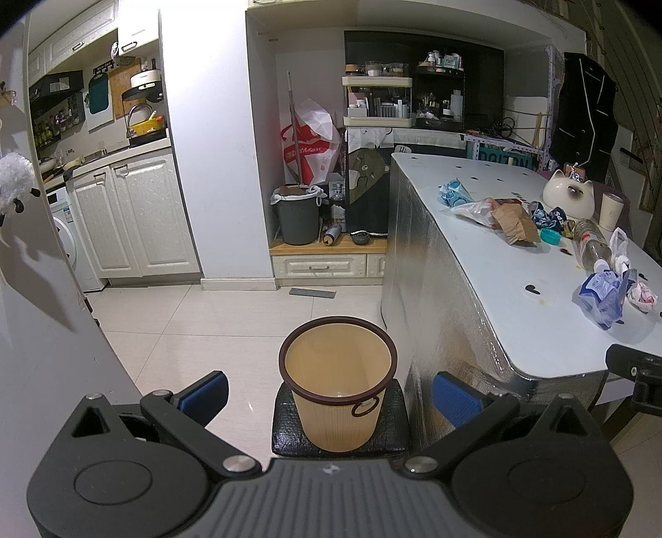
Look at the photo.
<question>Find the depth of the bin at <337, 385>. [inches] Format: JSON</question>
<answer>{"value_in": 31.9}</answer>
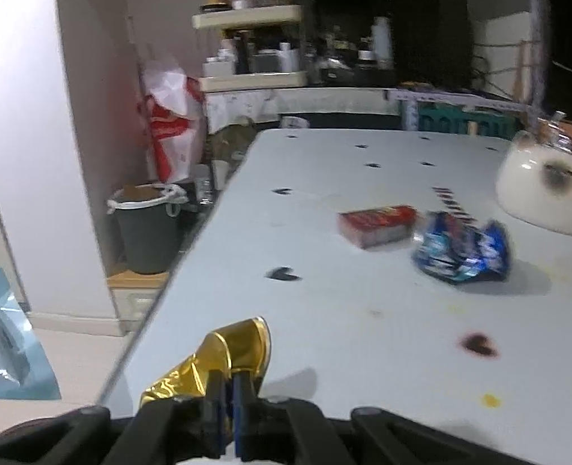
<question>Find the depth of the white cat-shaped jar at <550, 190>. [inches] Format: JSON</question>
<answer>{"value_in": 19.1}</answer>
